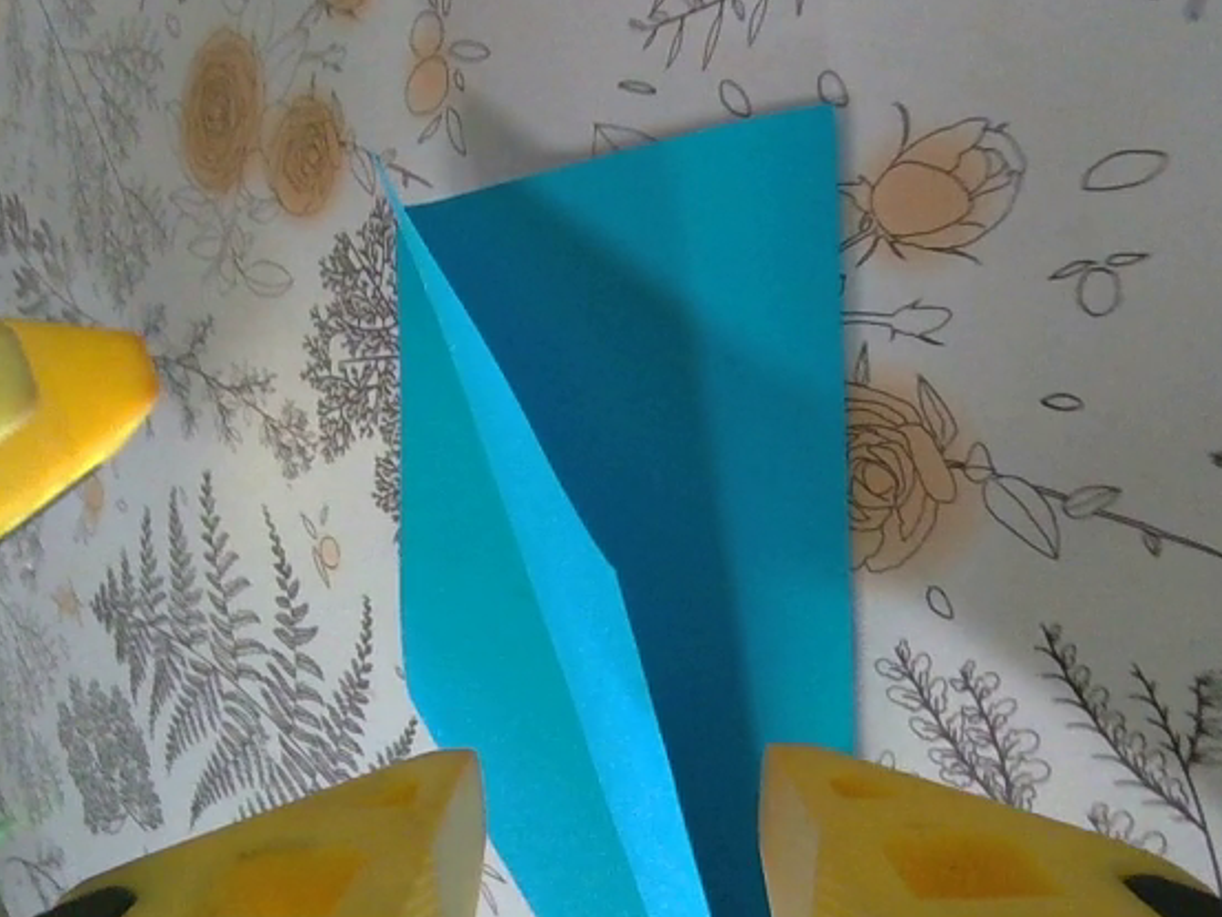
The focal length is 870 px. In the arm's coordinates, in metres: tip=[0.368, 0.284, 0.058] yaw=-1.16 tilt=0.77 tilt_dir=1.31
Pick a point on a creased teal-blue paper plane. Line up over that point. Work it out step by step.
Creased teal-blue paper plane: pixel (628, 593)
Spot straight below the gripper: (781, 706)
Error right in the picture ≈ -0.023 m
Error up in the picture ≈ 0.015 m
Picture right, in the arm's axes = (cos(yaw), sin(yaw)) = (cos(-1.16), sin(-1.16)) = (0.399, -0.917)
Picture up, in the arm's axes = (-sin(yaw), cos(yaw)) = (0.917, 0.399)
Move = error right × picture right + error up × picture up = -0.023 × (0.399, -0.917) + 0.015 × (0.917, 0.399) = (0.005, 0.027) m
Goal = tip + move = (0.368, 0.284) + (0.005, 0.027) = (0.373, 0.311) m
Distance to move = √(0.005² + 0.027²) = 0.027 m
Lined up before the move (within 0.02 m)? 0.027 ≥ 0.02, so no
